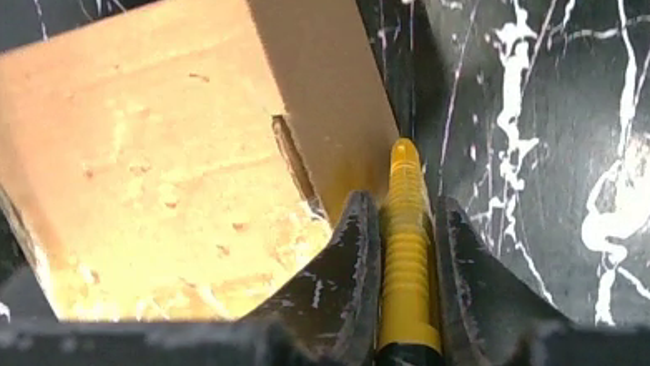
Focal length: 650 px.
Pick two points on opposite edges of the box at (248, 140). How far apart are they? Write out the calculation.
True size ≈ 12.4 cm
Edge pixels: (11, 221), (384, 95)
Apparent size = √((384 − 11)² + (221 − 95)²) = 394 px
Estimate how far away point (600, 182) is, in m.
0.211
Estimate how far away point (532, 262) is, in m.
0.229
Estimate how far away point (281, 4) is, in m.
0.167
